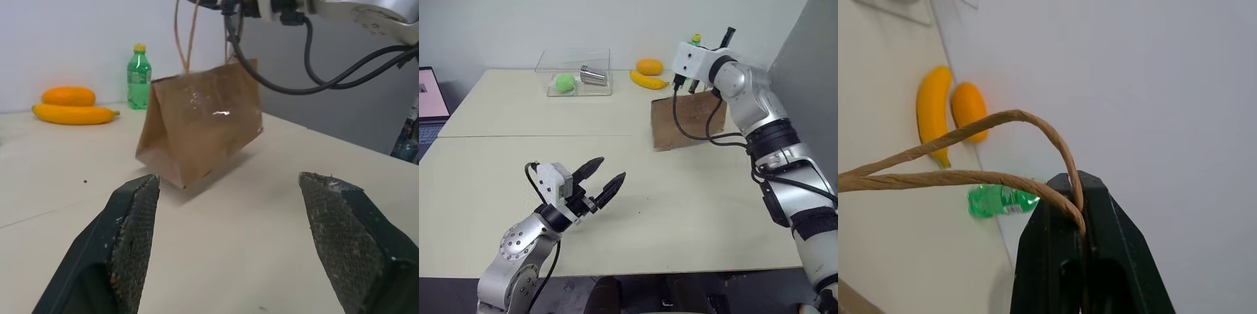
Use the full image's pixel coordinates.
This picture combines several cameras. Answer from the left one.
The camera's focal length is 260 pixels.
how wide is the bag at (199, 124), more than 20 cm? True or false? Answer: False
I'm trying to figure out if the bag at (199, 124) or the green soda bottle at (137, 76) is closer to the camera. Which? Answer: The bag
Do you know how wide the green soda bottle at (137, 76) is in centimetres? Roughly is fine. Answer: Around 6 cm
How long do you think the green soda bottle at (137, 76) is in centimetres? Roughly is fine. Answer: Around 16 cm
